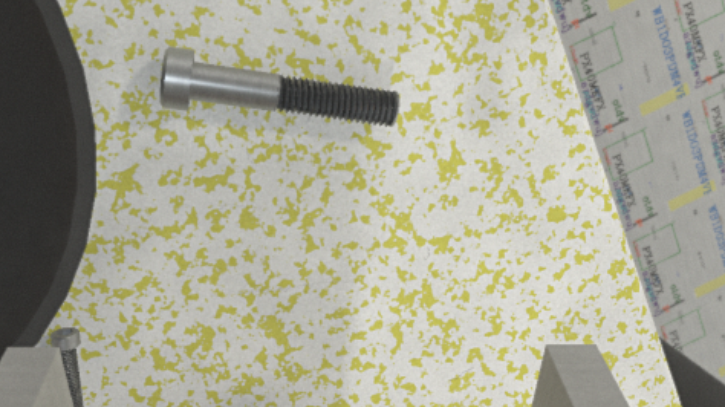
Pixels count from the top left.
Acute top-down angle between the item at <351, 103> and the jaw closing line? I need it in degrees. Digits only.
9
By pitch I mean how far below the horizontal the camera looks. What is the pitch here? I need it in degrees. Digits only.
71
